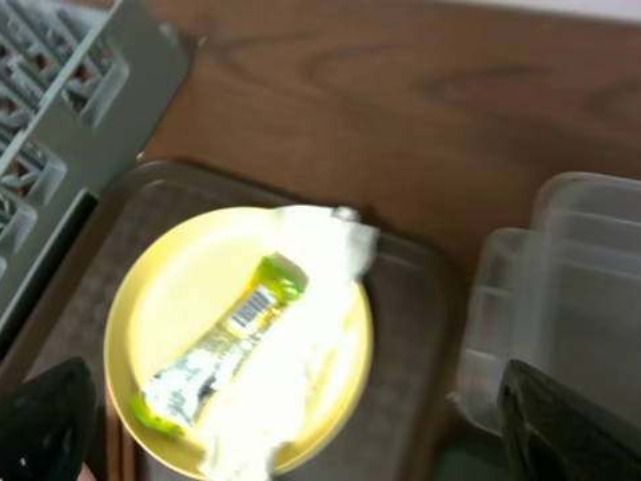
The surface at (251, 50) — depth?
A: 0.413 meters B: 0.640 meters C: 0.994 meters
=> A
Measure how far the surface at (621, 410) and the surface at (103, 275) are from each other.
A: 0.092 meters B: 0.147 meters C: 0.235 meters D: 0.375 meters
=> D
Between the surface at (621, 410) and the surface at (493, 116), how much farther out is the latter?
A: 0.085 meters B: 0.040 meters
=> A
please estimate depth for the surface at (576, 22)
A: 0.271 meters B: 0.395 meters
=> B
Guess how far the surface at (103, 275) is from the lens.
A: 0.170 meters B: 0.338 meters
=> B
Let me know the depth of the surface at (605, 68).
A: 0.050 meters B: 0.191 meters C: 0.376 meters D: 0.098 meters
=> C
